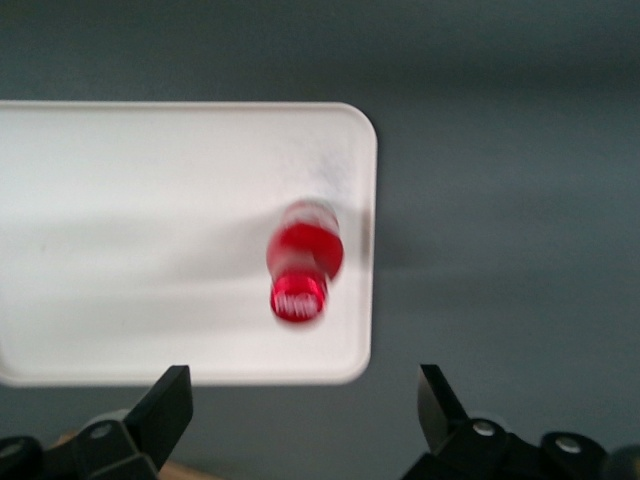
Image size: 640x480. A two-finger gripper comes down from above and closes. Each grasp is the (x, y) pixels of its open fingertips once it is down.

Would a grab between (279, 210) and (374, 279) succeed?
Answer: No

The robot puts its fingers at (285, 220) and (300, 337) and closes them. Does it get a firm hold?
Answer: Yes

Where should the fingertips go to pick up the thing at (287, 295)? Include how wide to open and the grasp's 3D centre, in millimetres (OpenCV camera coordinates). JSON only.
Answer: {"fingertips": [[296, 212], [317, 340]], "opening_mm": 74, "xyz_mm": [-9, 21, 209]}

